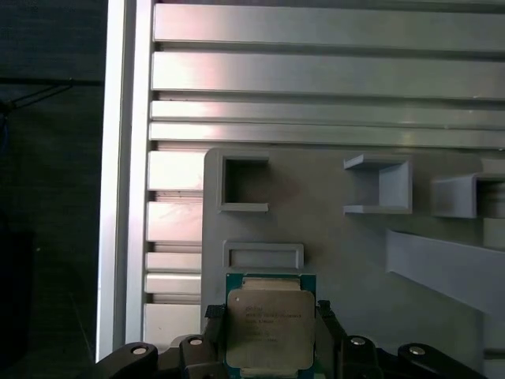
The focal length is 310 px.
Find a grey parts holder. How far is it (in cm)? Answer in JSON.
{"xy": [383, 177], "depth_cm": 23.4}
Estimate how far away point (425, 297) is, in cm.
23.9
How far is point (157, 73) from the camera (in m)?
0.249
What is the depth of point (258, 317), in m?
0.151
